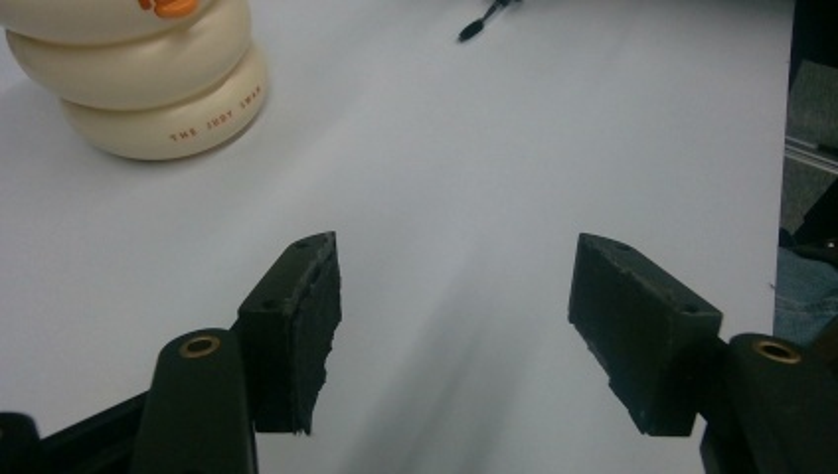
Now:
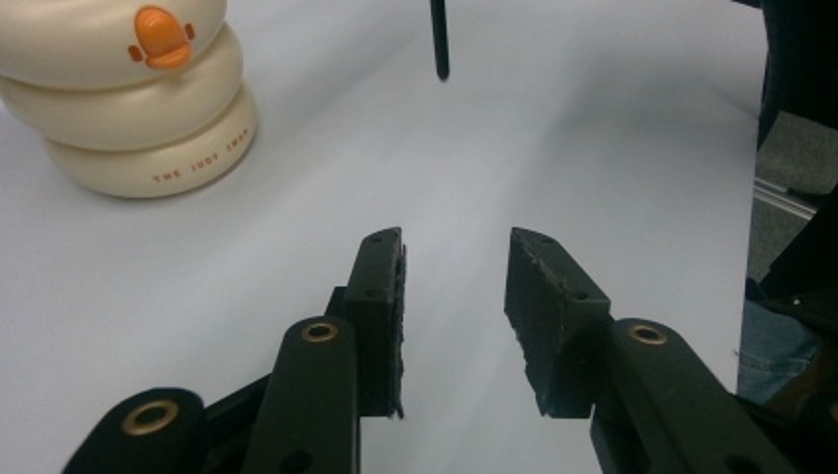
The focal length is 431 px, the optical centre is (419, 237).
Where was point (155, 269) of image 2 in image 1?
[176, 229]
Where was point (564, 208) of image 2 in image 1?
[587, 154]
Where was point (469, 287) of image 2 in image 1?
[492, 235]
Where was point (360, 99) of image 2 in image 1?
[372, 55]
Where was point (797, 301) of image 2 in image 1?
[831, 244]
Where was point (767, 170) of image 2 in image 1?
[796, 127]
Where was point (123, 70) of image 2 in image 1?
[132, 20]
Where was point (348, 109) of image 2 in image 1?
[360, 65]
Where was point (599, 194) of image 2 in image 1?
[624, 139]
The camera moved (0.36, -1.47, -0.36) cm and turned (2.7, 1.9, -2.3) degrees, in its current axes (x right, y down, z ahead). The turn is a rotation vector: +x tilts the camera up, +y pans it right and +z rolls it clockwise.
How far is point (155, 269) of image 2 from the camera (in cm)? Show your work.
Same point in image 1: (176, 229)
Lens distortion: small
With the camera's turn undone = (176, 229) rotated by (-2.7, -1.9, 2.3) degrees = (157, 239)
Parallax in y = 239 - 269 = -30 px
Pixels from centre = 239 - 237 = 2 px
Depth = (focal length * move down - pixels from centre * move ahead) / parallax = (431 * (-1.47) - 2 * (-0.36)) / (-30) = (-633.57 - (-0.72)) / (-30) = -632.85 / (-30) = 21.1 cm
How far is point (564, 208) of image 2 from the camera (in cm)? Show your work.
Same point in image 1: (587, 154)
Lens distortion: small
With the camera's turn undone = (587, 154) rotated by (-2.7, -1.9, 2.3) degrees = (572, 182)
Parallax in y = 182 - 208 = -26 px
Pixels from centre = 182 - 237 = -55 px
Depth = (focal length * move down - pixels from centre * move ahead) / parallax = (431 * (-1.47) - (-55) * (-0.36)) / (-26) = (-633.57 - 19.8) / (-26) = -653.37 / (-26) = 25.1 cm
